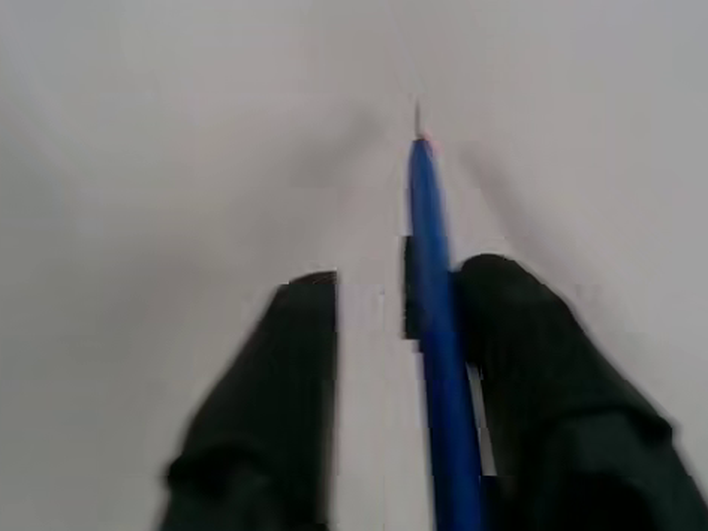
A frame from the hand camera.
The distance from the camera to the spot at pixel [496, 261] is 0.088 metres.
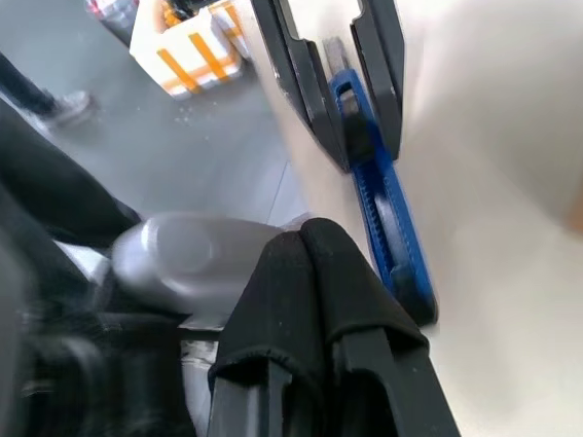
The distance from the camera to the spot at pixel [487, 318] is 0.136 metres.
